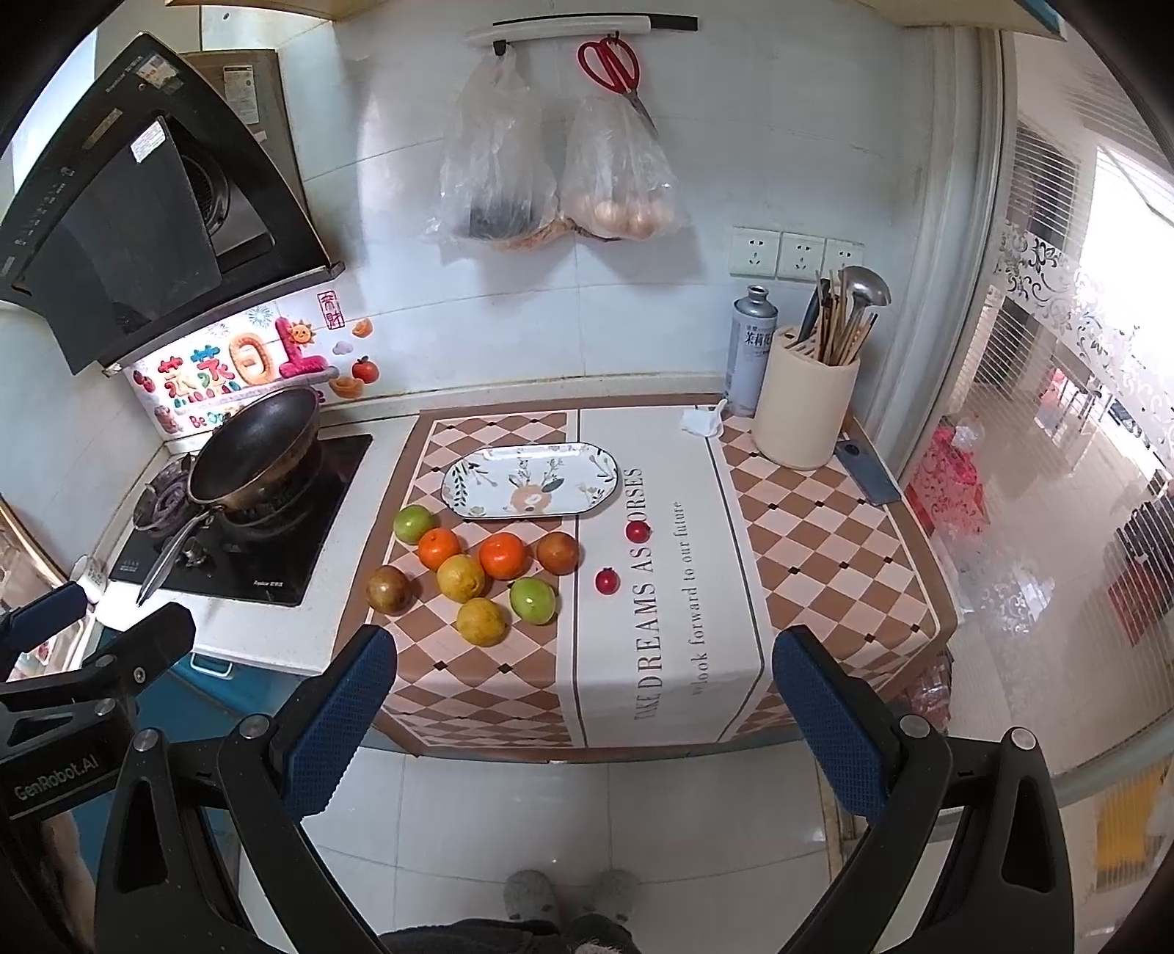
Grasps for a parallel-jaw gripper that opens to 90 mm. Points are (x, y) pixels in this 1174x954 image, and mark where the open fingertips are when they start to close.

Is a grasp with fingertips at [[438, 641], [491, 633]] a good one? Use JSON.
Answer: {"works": false, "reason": "finger_hits_object"}

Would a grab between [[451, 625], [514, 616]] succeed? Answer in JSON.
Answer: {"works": true}

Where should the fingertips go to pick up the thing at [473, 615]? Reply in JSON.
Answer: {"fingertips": [[455, 640], [509, 612]]}

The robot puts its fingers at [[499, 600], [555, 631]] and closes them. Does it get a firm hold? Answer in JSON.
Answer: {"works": false, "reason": "slips"}

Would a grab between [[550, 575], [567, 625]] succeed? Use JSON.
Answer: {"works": false, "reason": "slips"}

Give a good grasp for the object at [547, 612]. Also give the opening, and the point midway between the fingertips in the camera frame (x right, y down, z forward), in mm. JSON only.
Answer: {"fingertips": [[506, 602], [563, 613]], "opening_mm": 77, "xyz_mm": [-63, 137, 557]}

